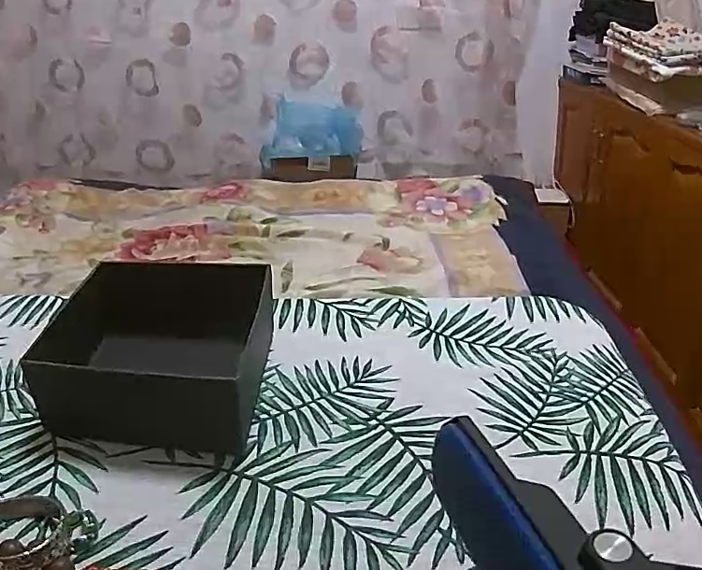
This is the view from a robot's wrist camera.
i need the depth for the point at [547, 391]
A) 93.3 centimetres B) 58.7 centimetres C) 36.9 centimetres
C) 36.9 centimetres
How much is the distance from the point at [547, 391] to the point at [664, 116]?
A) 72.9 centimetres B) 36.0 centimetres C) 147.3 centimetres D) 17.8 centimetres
C) 147.3 centimetres
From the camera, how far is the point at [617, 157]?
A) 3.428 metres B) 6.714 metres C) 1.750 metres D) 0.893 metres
C) 1.750 metres
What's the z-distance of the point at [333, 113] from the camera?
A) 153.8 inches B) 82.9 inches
B) 82.9 inches
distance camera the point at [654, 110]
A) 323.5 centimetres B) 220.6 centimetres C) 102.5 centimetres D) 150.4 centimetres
D) 150.4 centimetres
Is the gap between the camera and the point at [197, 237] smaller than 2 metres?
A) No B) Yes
B) Yes
